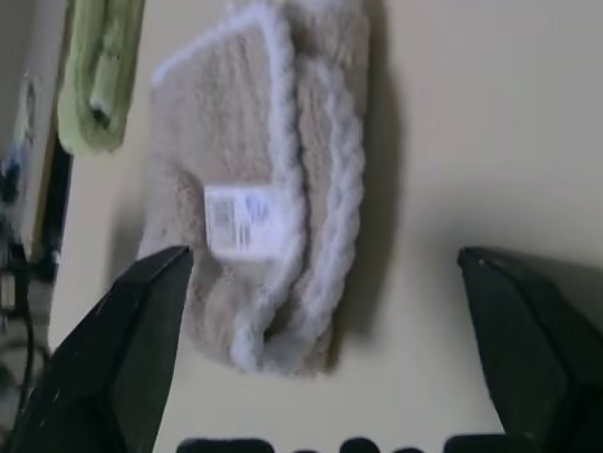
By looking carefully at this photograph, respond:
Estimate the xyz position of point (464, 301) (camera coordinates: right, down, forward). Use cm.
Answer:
(4.0, 1.8, 12.6)

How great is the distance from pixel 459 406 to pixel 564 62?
0.268 feet

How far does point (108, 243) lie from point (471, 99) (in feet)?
1.286

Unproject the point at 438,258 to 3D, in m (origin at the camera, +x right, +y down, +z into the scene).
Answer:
(0.036, 0.009, 0.135)

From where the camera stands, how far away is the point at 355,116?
158 mm

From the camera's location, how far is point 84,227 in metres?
0.555

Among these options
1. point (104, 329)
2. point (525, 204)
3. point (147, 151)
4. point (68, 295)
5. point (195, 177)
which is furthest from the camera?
point (68, 295)

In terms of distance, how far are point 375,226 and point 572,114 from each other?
0.064 m

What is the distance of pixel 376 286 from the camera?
0.502 feet

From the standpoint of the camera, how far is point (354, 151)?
0.509 ft

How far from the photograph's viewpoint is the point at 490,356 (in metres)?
0.106

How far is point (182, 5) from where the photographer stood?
36.3cm

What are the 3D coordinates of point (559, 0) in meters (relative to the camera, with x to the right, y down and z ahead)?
(0.058, -0.051, 0.116)

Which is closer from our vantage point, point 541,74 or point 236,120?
point 541,74

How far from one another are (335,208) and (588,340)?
83 millimetres

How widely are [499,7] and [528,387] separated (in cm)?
9.2

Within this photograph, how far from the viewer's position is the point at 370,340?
0.152 m

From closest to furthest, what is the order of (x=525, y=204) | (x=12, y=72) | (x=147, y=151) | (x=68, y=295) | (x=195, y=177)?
(x=525, y=204) → (x=195, y=177) → (x=147, y=151) → (x=68, y=295) → (x=12, y=72)

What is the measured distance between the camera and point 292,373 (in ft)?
0.606

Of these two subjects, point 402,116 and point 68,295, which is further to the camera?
point 68,295

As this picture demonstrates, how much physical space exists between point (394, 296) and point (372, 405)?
1.27 inches

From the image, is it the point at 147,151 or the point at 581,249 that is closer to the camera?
the point at 581,249

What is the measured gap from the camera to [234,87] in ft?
0.627
